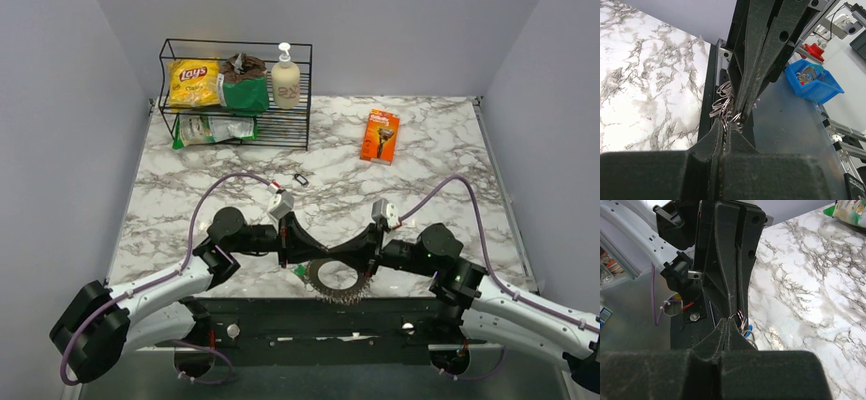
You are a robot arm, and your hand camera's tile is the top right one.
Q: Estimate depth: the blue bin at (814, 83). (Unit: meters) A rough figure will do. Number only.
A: 0.67
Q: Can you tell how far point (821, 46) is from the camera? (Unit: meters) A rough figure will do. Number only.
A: 1.31
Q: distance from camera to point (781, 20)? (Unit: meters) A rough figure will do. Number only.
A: 0.14
